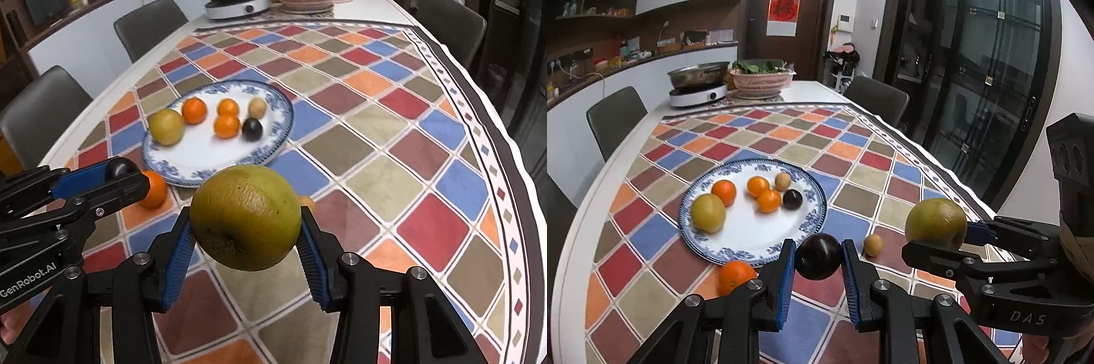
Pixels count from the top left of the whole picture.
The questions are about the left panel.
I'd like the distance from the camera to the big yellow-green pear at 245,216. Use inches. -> 3.4 inches
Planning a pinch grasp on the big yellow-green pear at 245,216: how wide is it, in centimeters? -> 4.6 centimeters
